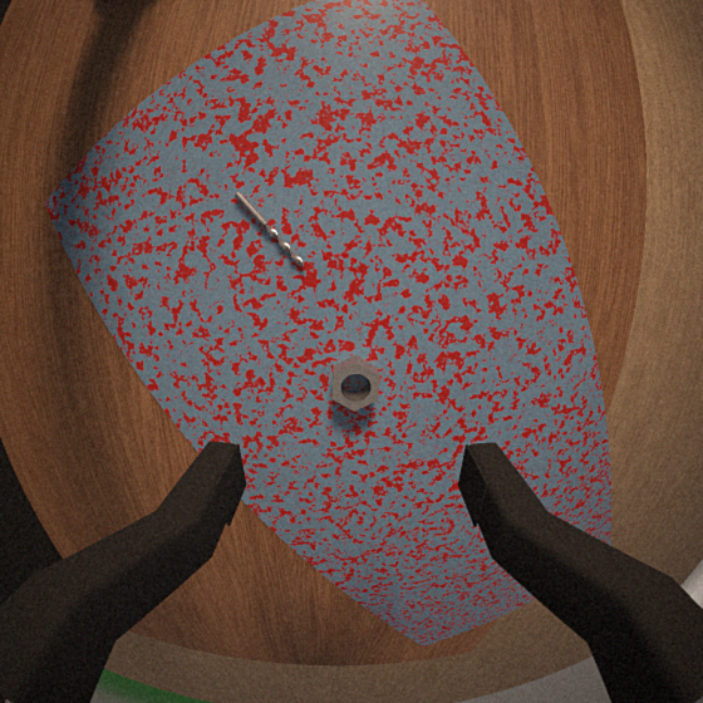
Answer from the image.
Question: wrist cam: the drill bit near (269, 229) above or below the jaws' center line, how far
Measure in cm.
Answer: 6.9 cm up

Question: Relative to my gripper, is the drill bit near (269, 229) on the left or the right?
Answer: left

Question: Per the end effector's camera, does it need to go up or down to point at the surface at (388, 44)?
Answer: up

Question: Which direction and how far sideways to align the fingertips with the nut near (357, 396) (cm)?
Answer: 0.3 cm right

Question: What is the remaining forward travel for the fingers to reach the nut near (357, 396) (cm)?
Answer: 10.3 cm

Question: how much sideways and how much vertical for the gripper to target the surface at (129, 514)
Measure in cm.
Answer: 19.9 cm left / 15.1 cm down

